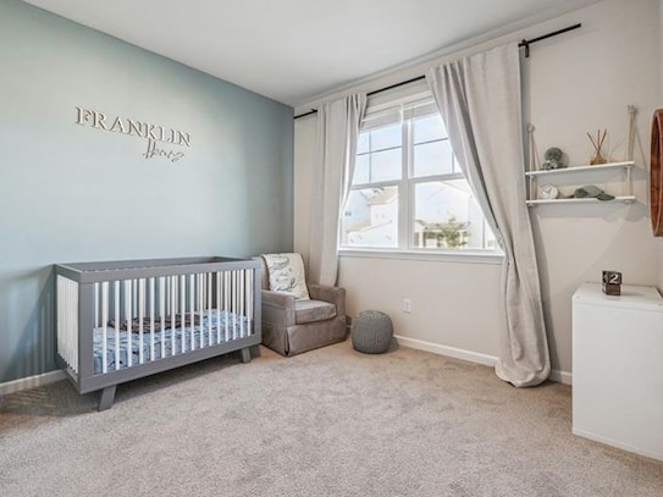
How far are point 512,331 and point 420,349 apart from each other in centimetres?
85

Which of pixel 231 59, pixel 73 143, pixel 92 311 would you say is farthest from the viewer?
pixel 231 59

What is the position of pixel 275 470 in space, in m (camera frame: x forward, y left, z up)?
(1.53, 0.25, -0.96)

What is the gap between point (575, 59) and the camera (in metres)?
2.48

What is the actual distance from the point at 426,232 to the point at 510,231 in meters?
0.75

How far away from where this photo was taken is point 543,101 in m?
2.61

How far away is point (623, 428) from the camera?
5.90ft

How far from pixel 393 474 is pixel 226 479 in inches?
27.7

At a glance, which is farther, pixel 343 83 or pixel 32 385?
pixel 343 83

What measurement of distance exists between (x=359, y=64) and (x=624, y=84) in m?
1.89

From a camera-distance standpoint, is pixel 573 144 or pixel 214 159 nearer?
pixel 573 144

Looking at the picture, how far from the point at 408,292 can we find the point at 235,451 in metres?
2.09

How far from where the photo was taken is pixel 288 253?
405 centimetres

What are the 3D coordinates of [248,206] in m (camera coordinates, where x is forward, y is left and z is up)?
(3.72, 0.88, 0.44)

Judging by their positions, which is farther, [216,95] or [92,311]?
[216,95]

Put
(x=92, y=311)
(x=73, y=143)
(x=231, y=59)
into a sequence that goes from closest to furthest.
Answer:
(x=92, y=311) → (x=73, y=143) → (x=231, y=59)

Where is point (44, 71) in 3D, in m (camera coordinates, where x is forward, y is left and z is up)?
(2.32, 1.95, 1.20)

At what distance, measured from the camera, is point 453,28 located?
2.68 meters

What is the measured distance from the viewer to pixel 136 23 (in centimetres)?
251

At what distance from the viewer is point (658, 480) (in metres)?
1.57

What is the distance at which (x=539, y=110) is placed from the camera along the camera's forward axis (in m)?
2.62

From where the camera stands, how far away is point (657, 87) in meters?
2.23

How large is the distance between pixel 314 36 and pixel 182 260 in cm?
214
